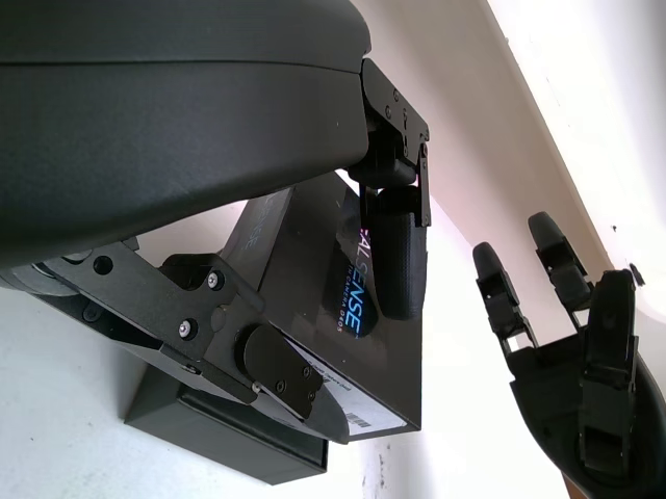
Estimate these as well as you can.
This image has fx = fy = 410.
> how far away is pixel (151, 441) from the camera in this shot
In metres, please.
0.135 metres
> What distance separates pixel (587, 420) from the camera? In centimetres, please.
19.9 centimetres
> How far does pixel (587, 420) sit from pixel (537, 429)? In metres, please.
0.033 metres
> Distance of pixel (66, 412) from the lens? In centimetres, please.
12.3 centimetres
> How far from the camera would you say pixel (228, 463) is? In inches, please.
5.8 inches
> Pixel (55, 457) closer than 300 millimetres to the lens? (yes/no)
Yes
